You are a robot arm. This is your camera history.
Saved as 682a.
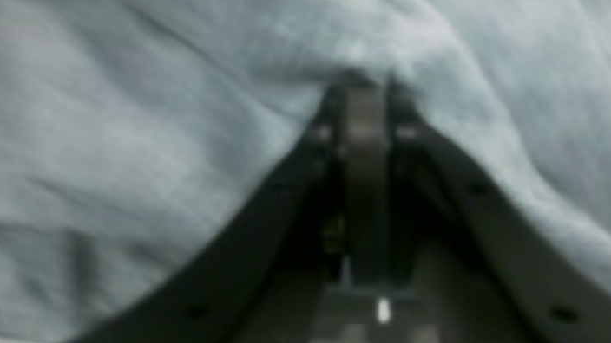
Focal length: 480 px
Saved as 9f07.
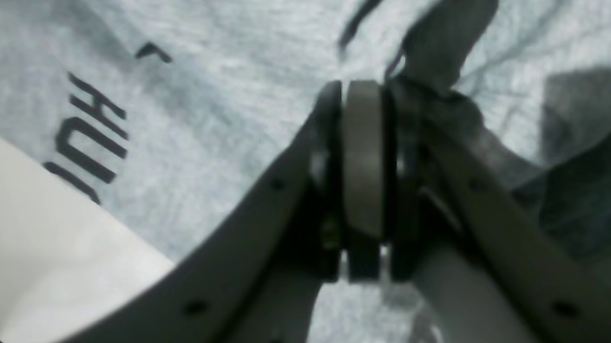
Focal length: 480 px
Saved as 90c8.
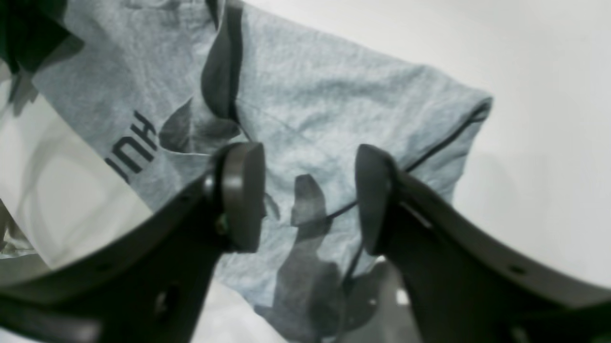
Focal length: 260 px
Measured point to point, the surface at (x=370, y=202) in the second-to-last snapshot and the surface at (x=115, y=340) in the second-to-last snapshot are 1.9 inches apart.
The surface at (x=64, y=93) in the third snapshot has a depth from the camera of 9.4 inches.
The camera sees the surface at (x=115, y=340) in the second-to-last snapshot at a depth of 2.3 inches.
